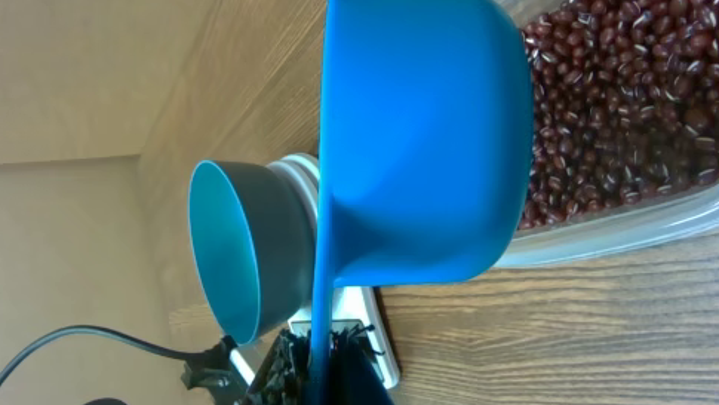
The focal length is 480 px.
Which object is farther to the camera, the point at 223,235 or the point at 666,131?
the point at 223,235

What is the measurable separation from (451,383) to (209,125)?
50.2cm

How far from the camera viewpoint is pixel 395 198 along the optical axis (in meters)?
0.091

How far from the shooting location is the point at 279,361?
3.12 inches

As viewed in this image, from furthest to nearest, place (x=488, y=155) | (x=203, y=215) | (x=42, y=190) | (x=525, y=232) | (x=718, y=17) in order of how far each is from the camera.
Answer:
(x=42, y=190)
(x=203, y=215)
(x=525, y=232)
(x=718, y=17)
(x=488, y=155)

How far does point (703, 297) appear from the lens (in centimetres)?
21.9

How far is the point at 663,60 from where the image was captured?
7.21 inches

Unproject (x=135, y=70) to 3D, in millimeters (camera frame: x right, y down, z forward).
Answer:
(-343, -202, 707)

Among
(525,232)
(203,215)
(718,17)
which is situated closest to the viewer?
(718,17)

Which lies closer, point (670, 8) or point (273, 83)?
point (670, 8)

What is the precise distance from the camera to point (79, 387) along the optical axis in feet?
2.956

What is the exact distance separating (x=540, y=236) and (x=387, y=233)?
0.441 ft

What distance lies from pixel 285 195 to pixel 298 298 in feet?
0.282

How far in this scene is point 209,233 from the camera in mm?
488

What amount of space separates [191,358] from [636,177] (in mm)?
295

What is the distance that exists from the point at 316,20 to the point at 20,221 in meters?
0.779

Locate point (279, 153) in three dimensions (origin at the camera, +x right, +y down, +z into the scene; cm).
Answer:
(-8.8, -5.4, 52.3)

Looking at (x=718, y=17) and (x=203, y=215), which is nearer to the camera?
(x=718, y=17)

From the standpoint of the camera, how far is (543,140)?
23.0 centimetres

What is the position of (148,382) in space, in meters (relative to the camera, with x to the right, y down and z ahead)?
(-0.441, 0.375, 0.992)

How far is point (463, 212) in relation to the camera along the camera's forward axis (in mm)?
94

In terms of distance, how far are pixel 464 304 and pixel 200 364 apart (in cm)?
18.8

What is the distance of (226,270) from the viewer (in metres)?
0.489
